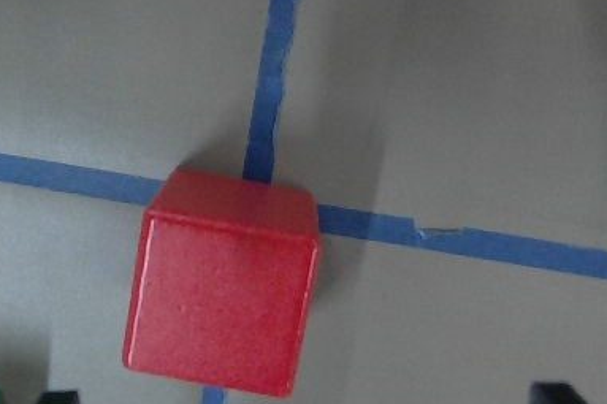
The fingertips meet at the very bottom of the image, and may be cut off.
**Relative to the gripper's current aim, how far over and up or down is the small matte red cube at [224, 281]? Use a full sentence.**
To aim the arm at the small matte red cube at [224, 281], jog it 0.7 inches left and 0.5 inches up.

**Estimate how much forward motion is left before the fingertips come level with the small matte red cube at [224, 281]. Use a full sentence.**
The approach-axis offset between the TCP and the small matte red cube at [224, 281] is 1.7 inches.

